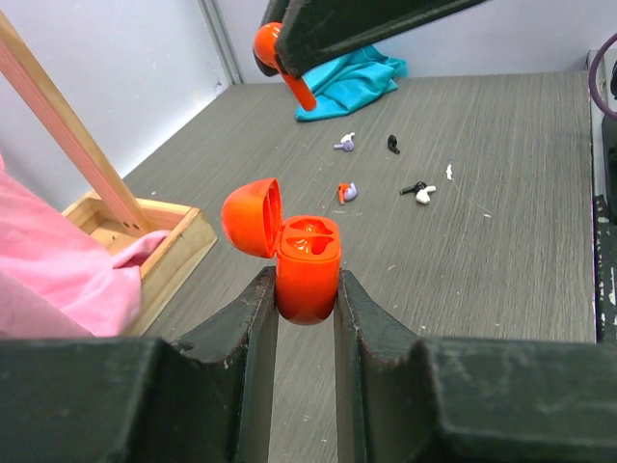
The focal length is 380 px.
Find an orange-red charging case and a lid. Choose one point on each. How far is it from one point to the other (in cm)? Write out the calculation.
Orange-red charging case: pixel (305, 241), depth ≈ 12.3 cm
Lid: pixel (252, 214), depth ≈ 11.5 cm
Difference across the image ≈ 1.8 cm
Depth difference = 12.3 − 11.5 = 0.8 cm
Total distance = √(difference across the image² + depth difference²) = √(1.8² + 0.8²) = 2.0 cm
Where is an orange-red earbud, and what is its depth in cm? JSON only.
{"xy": [266, 36], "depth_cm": 13.1}
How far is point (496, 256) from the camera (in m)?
0.372
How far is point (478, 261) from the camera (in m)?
0.372
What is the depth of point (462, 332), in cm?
32.3
